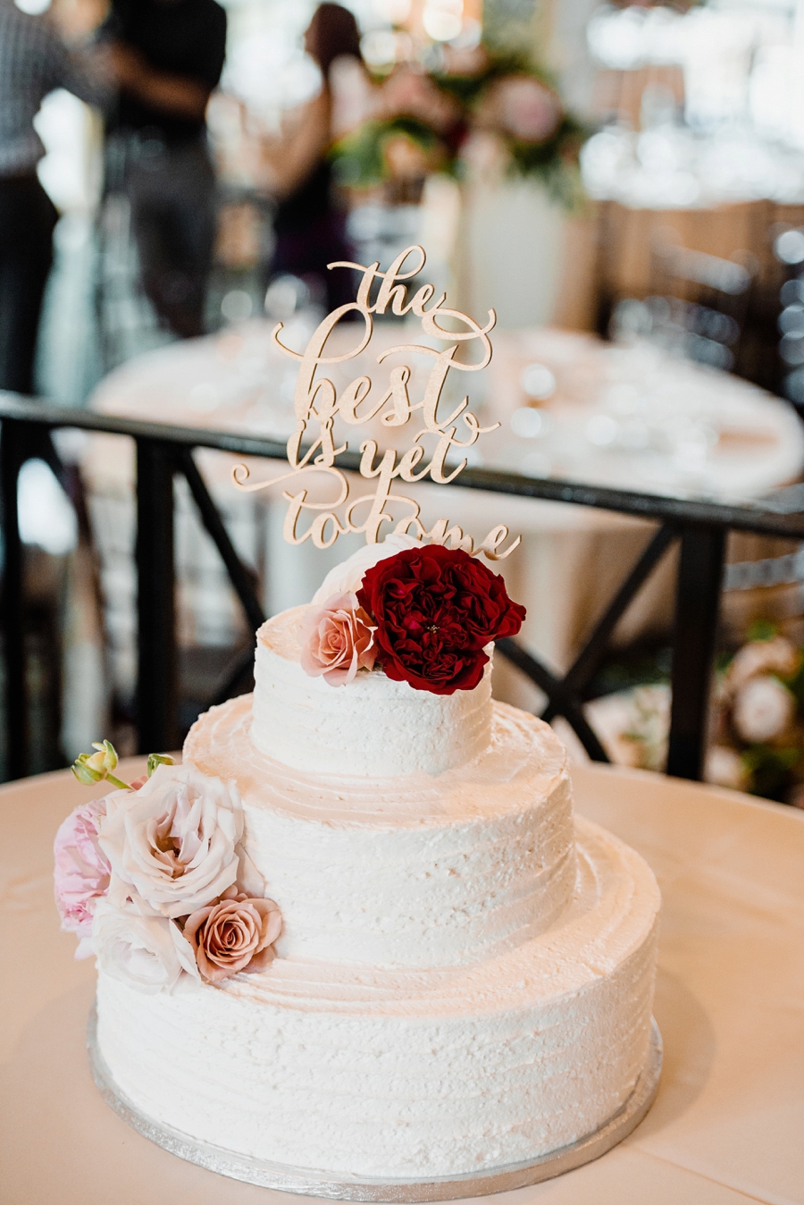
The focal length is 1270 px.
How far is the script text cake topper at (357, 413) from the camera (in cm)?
126.8
